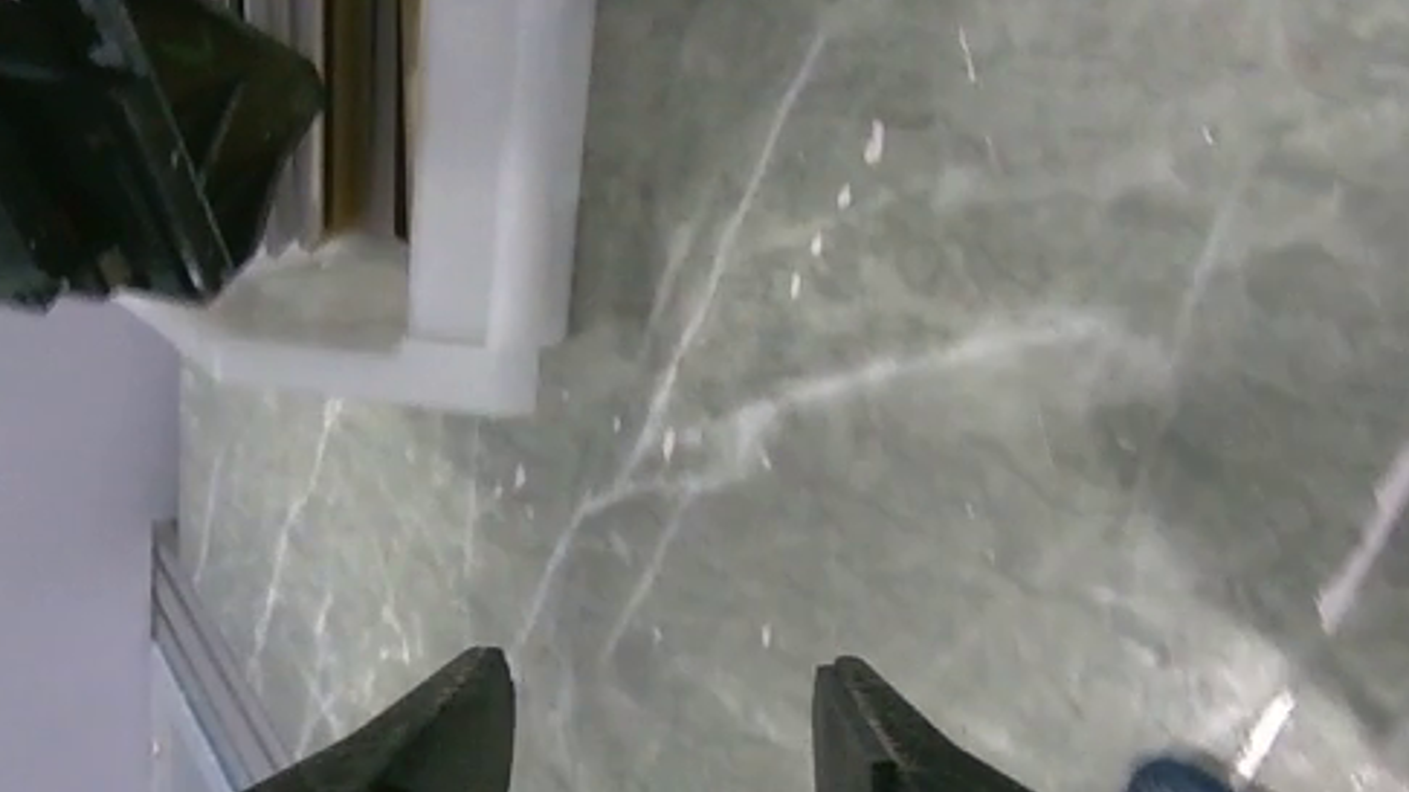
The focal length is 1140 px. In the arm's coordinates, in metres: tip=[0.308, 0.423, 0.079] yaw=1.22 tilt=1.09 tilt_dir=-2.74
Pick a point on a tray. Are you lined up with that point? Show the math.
Tray: at (497, 108)
Going straight down, the gripper lands at: (1001, 596)
Gap right in the image ≈ -0.097 m
Gap up in the image ≈ 0.086 m
Image right, in the arm's axes = (cos(yaw), sin(yaw)) = (cos(1.22), sin(1.22)) = (0.344, 0.939)
Image up, in the arm's axes = (-sin(yaw), cos(yaw)) = (-0.939, 0.344)
Move = gap right × image right + gap up × image up = -0.097 × (0.344, 0.939) + 0.086 × (-0.939, 0.344) = (-0.114, -0.061) m
New position = tip + move = (0.308, 0.423) + (-0.114, -0.061) = (0.194, 0.362) m
Distance to move = √((-0.114)² + (-0.061)²) = 0.129 m
Lined up (within 0.02 m)? 0.129 ≥ 0.02, so no
